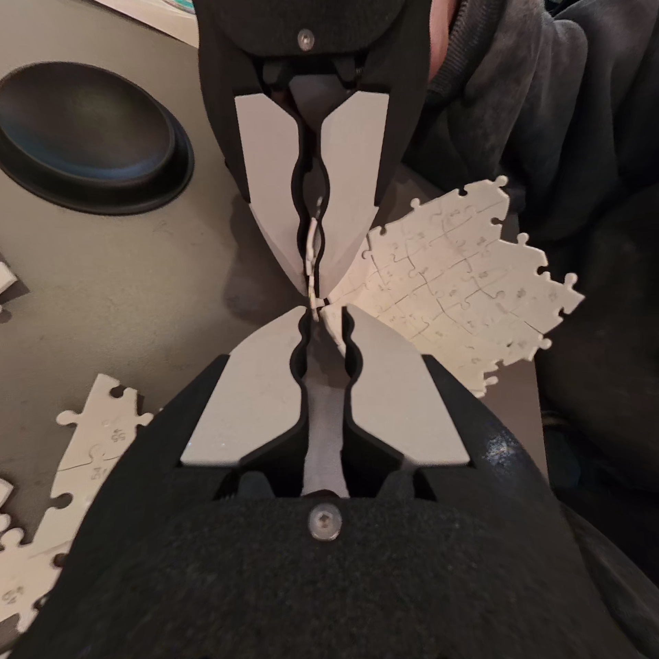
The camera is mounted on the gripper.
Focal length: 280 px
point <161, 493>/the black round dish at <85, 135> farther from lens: The black round dish at <85, 135>.
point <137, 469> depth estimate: 61 millimeters.
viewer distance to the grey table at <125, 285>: 142 millimeters.
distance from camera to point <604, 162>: 277 millimeters.
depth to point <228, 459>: 63 millimeters.
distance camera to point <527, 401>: 246 millimeters.
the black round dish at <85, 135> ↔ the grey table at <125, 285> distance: 77 millimeters.
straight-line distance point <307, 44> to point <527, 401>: 288 millimeters.
